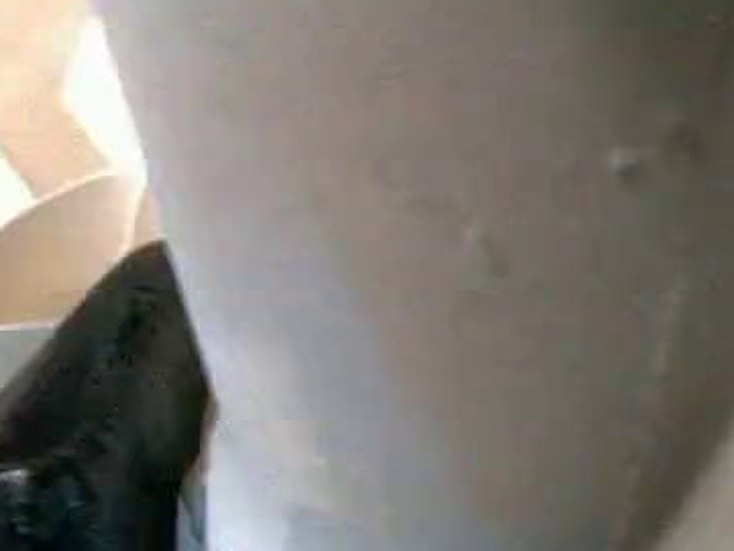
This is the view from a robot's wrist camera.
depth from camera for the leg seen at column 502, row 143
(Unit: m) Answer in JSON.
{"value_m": 0.045}

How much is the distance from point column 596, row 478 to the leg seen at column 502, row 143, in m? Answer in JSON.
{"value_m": 0.030}

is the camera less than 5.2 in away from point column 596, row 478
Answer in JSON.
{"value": true}

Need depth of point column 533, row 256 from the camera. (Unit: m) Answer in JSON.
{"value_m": 0.049}

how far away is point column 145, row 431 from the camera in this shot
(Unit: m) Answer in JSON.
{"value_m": 0.075}

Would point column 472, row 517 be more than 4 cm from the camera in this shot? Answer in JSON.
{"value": true}

